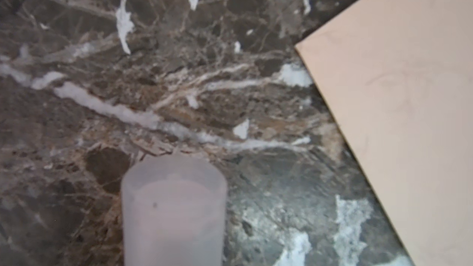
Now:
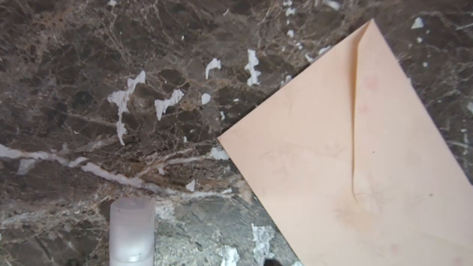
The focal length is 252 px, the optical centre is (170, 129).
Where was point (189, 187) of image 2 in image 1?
[239, 131]
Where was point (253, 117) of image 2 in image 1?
[363, 9]
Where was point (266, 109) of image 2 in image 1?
out of view
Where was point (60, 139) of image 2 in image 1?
[16, 38]
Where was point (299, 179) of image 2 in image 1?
[430, 124]
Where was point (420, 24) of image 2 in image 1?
out of view
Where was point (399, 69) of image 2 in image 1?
out of view
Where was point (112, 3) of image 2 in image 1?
out of view
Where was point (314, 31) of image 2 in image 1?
out of view
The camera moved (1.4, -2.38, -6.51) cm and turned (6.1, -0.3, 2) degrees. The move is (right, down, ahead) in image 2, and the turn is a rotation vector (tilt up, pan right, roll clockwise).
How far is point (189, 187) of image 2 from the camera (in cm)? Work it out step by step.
In image 1: (239, 131)
Lens distortion: small
Corrected for the turn = (239, 131) rotated by (-6.1, 0.3, -2) degrees = (241, 156)
Shift in x = 241 − 189 = 52 px
Pixels from centre = 241 − 170 = 71 px
Depth = (focal length × move right − pixels from centre × move ahead) ÷ shift = (252 × 1.4 − 71 × (-6.51)) ÷ 52 = (352.8 − (-462.21)) ÷ 52 = 815.01 ÷ 52 = 15.7 cm
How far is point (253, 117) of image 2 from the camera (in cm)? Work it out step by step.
In image 1: (363, 9)
Lens distortion: small, but non-square pixels can throw off triangulation
Estimated depth ≈ 15.3 cm
